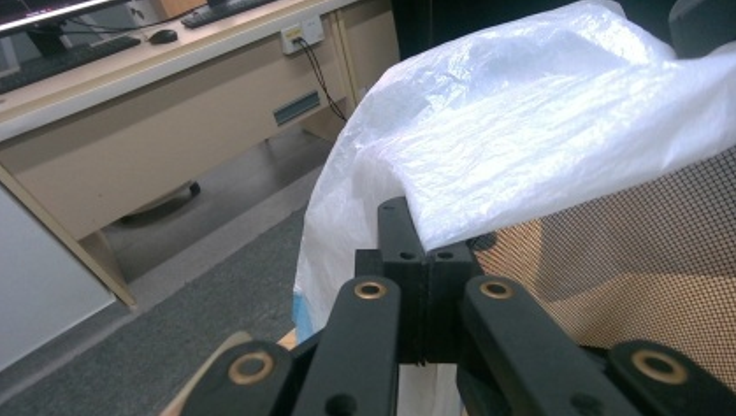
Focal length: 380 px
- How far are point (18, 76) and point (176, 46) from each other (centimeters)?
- About 47.5 cm.
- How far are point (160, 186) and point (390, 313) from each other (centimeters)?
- About 143.8 cm.
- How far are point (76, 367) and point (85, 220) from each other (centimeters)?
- About 47.3 cm.
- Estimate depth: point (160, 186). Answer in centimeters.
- About 131.0 cm.
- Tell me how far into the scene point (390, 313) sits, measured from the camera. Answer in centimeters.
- About 6.6 cm.
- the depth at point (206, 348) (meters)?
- About 1.177 m.
